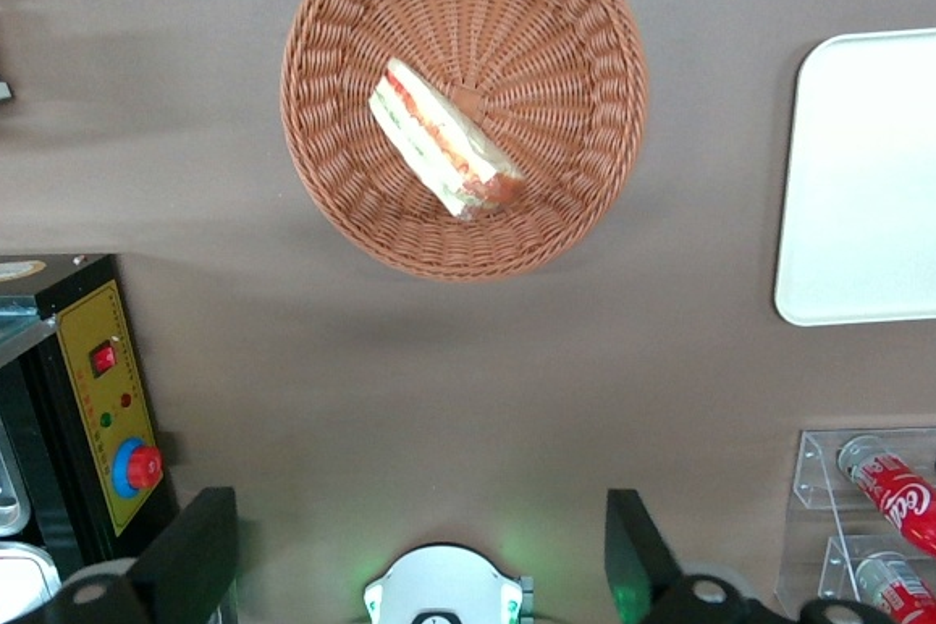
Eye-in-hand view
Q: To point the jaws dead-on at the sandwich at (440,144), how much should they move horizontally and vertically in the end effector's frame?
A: left by 1.1 centimetres, up by 11.4 centimetres
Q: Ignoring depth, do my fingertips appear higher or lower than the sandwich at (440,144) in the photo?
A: lower
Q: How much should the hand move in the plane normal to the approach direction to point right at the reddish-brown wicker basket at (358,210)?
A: left by 8.7 centimetres, up by 6.3 centimetres
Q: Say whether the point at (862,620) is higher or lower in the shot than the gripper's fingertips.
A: lower
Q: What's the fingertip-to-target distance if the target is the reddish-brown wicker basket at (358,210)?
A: 42.2 centimetres
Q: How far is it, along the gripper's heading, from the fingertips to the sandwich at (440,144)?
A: 33.4 centimetres
